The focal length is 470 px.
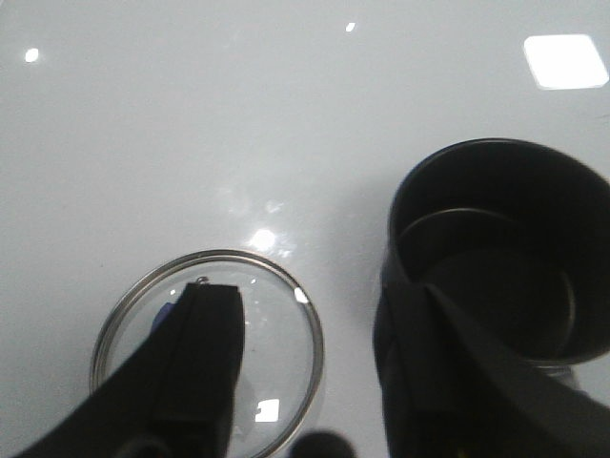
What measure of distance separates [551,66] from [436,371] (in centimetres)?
53.5

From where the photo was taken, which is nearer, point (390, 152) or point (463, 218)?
point (463, 218)

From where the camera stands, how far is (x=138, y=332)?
36.8 centimetres

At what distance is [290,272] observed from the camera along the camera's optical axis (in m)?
0.394

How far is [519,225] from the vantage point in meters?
0.398

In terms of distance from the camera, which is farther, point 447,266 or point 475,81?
point 475,81

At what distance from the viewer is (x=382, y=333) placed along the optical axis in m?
0.104

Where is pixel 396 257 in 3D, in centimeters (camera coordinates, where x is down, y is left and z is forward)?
(3.1, -5.7, 29.4)

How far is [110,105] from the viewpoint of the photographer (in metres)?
0.500

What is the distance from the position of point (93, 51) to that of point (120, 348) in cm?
35.8

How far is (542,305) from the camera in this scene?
370 millimetres

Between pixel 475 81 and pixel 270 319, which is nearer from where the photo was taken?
pixel 270 319

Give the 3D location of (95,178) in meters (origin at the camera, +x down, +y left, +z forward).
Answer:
(-0.028, 0.200, 0.449)

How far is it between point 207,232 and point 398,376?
13.55 inches

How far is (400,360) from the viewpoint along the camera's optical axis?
0.297 feet

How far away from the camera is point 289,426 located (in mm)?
330

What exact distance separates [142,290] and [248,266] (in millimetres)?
88

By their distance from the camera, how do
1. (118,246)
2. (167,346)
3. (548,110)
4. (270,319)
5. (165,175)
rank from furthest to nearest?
1. (548,110)
2. (165,175)
3. (118,246)
4. (270,319)
5. (167,346)

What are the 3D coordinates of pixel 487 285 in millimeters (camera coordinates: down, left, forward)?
(63, -147, 380)

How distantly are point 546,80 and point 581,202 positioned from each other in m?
0.223

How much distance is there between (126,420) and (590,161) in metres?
0.491

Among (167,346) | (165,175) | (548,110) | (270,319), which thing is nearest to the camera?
(167,346)

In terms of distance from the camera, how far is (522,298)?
0.374 metres
